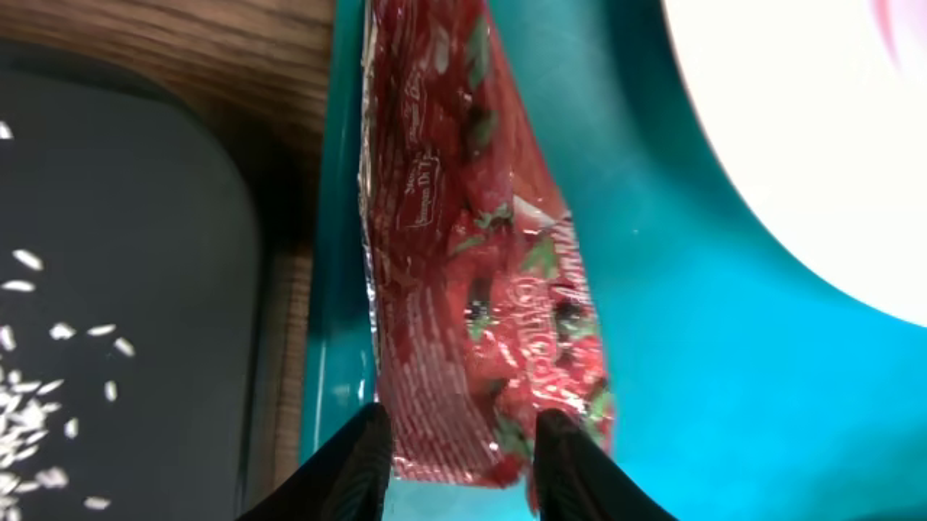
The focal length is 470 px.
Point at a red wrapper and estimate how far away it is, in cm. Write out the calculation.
Pixel: (484, 311)
Edge pixels: (367, 256), (569, 218)
Apparent span = sqrt((569 - 367)^2 + (256 - 218)^2) = 206 px
Real span ≈ 4.2 cm
Distance = focal length * real span / apparent span = 470 * 4.2 / 206 = 9.6 cm
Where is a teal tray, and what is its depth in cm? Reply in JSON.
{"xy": [771, 382], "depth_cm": 12.5}
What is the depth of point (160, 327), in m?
0.12
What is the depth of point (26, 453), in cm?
13.2
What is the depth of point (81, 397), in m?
0.13
